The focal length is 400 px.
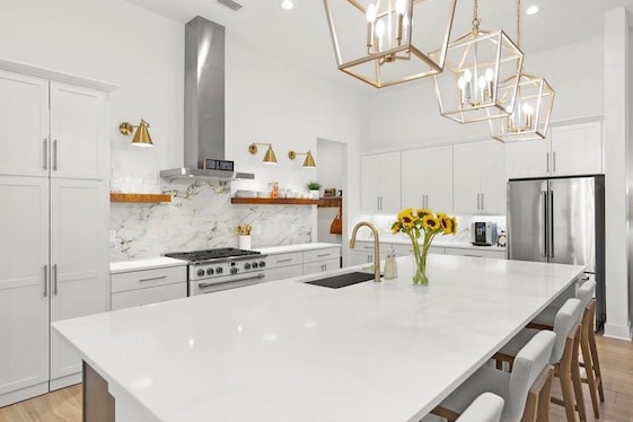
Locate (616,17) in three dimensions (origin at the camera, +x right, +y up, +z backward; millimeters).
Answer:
(3230, 2082, -4125)

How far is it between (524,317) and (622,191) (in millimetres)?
3332

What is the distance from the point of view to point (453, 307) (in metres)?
1.98

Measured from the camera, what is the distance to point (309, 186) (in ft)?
19.5

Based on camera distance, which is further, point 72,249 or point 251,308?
point 72,249

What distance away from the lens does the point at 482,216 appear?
5.78 metres

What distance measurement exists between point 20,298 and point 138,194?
132cm

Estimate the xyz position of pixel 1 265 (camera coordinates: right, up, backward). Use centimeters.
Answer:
(-225, -39, -291)

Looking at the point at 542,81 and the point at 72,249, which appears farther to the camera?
the point at 72,249

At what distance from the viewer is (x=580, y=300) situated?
2179 mm

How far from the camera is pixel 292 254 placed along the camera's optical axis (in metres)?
4.89

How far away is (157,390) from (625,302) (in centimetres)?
490

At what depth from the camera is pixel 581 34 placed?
469 cm

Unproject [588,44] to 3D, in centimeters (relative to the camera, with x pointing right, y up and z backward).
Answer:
(342, 209, -484)

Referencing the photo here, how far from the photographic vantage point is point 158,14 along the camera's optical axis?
4.28 meters

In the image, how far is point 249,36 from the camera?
191 inches

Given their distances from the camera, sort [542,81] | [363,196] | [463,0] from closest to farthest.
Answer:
[542,81]
[463,0]
[363,196]

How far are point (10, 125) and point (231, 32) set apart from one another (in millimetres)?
2654

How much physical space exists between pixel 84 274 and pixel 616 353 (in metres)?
4.89

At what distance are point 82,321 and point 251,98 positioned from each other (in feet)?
12.9

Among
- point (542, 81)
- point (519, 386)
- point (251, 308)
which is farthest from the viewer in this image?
point (542, 81)

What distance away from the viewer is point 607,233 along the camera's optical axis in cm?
427

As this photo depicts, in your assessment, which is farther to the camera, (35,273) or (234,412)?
(35,273)
